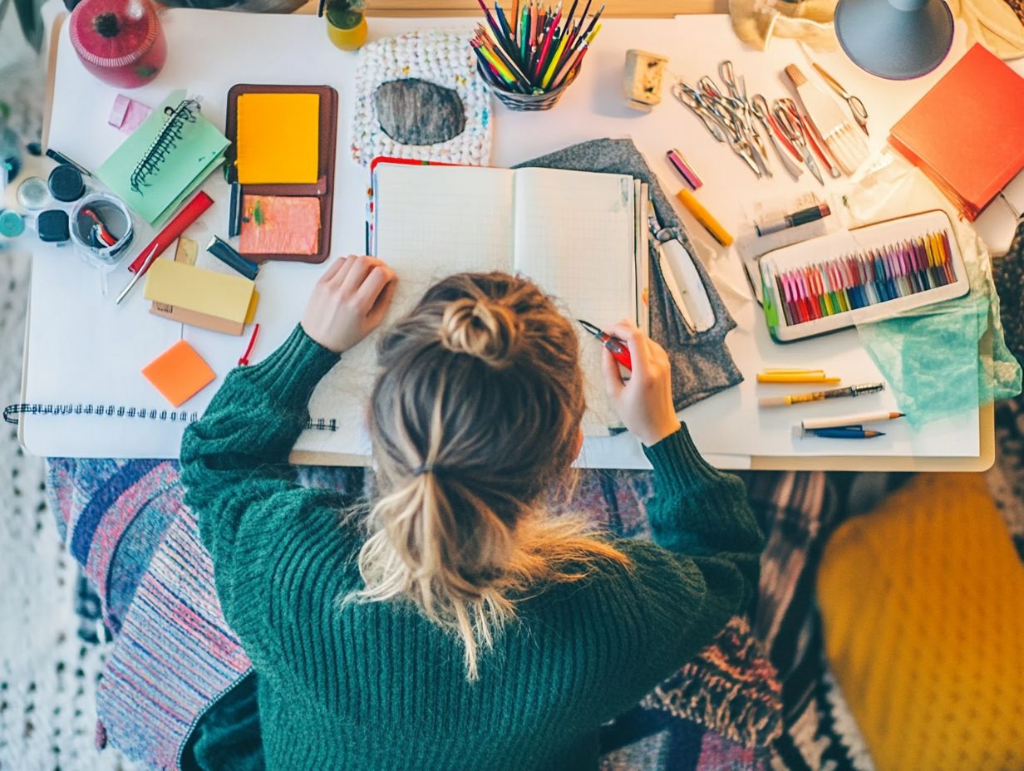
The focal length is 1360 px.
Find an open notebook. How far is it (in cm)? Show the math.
Location: (509, 239)
Opposite edges: (318, 387), (644, 228)
Apparent size = sqrt((644 - 318)**2 + (387 - 228)**2) = 363 px
Actual size ~ 41.8 cm
Depth = focal length * actual size / apparent size = 1360 * 41.8 / 363 = 156.6 cm
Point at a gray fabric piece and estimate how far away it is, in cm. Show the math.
Location: (666, 321)
Opposite edges: (594, 139), (717, 391)
Apparent size = sqrt((717 - 594)**2 + (391 - 139)**2) = 280 px
Actual size ~ 32.7 cm
Depth = focal length * actual size / apparent size = 1360 * 32.7 / 280 = 158.8 cm
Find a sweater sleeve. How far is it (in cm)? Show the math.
Location: (264, 496)
Opposite edges: (264, 360), (264, 661)
Apparent size = 661 - 360 = 301 px
Actual size ~ 32.7 cm
Depth = focal length * actual size / apparent size = 1360 * 32.7 / 301 = 147.7 cm
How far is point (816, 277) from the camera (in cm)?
158.6
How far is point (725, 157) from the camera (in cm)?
161.7
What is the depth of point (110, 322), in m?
1.58
